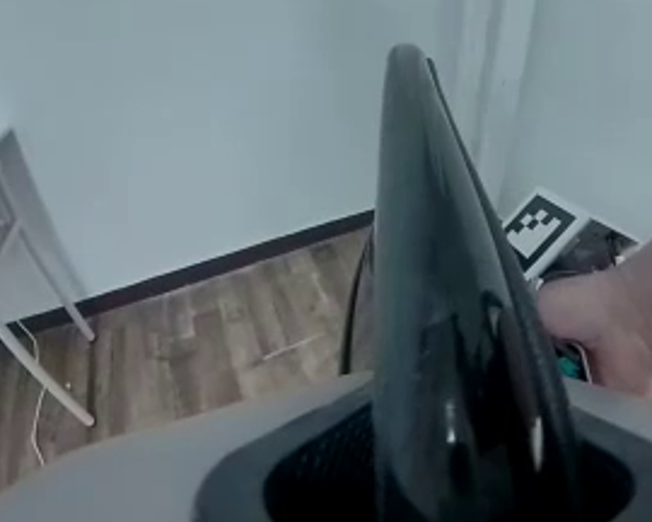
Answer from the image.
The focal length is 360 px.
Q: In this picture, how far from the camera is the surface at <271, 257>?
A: ~160.6cm.
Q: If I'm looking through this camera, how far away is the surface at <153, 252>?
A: ~141.7cm.
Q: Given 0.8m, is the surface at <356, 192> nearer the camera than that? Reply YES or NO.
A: NO.
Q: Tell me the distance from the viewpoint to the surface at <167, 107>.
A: ~112.3cm.
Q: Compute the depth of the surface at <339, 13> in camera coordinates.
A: ~106.9cm.
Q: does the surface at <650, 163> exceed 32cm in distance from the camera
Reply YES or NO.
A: YES.
